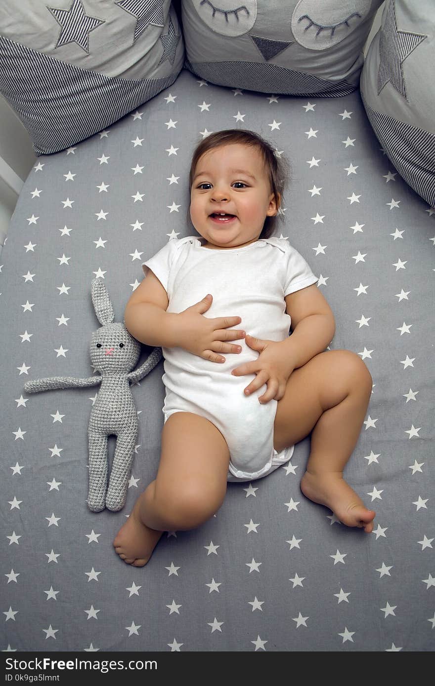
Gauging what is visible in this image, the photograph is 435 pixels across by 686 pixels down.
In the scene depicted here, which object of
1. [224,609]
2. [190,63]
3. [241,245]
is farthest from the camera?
[190,63]

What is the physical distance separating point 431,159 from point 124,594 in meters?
0.99

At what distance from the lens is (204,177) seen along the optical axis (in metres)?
1.02

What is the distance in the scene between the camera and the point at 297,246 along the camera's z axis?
1107 mm

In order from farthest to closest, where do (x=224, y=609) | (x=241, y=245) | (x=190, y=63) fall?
(x=190, y=63) → (x=241, y=245) → (x=224, y=609)

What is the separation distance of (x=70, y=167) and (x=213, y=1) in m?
0.46

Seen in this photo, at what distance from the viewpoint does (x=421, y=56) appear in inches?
37.8

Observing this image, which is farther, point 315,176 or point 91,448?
point 315,176

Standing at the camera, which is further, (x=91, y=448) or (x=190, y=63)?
(x=190, y=63)

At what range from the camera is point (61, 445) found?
3.20ft

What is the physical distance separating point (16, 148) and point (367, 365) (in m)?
1.04

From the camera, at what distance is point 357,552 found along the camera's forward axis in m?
0.90

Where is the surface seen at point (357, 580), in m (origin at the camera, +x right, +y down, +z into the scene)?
(0.24, 0.40, 0.88)

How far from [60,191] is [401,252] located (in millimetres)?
764

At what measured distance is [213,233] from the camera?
1000mm

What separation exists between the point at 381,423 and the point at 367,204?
18.8 inches

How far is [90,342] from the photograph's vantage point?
1.00 meters

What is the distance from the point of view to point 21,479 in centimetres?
96

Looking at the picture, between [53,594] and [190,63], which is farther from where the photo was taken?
[190,63]

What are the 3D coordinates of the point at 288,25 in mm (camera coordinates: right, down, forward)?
(146, -655, 1067)

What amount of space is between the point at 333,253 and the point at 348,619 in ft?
2.27

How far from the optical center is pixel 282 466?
960 millimetres

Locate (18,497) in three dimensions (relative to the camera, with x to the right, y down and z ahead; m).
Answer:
(-0.36, 0.28, 0.95)
